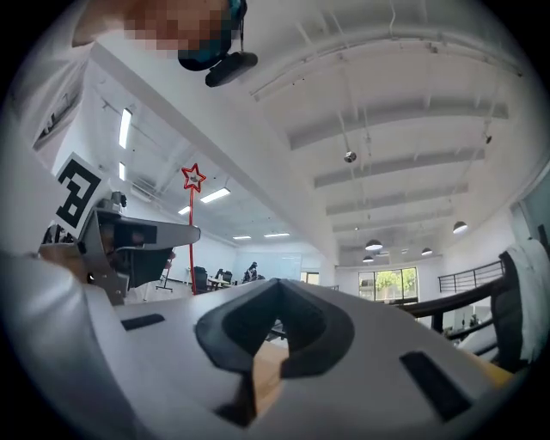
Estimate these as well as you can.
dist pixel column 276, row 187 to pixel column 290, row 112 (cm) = 140.2
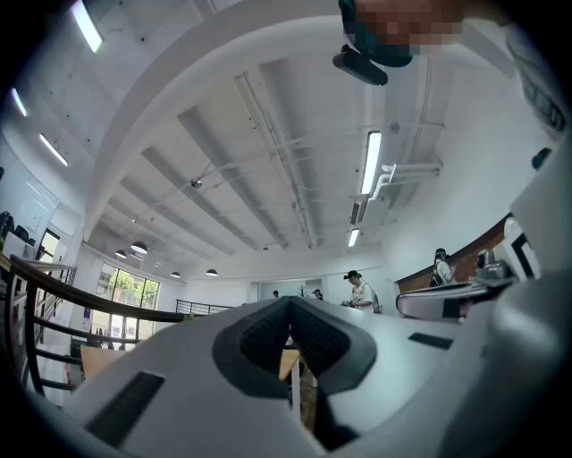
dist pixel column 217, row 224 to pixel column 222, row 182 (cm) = 237.3
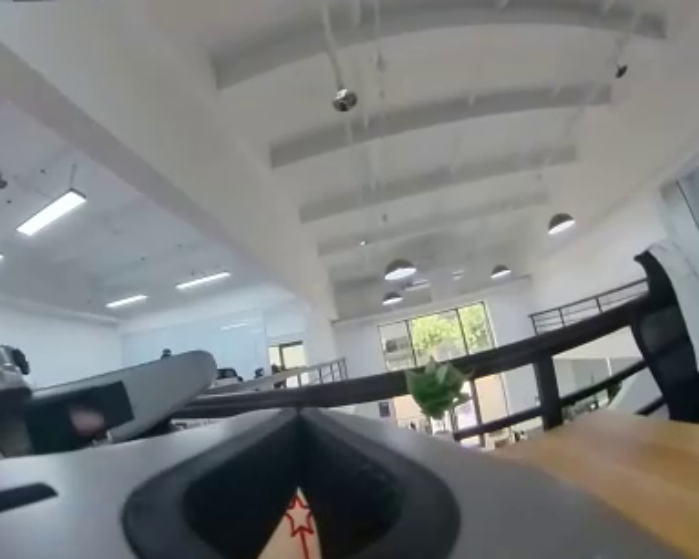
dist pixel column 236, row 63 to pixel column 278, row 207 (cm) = 198.6
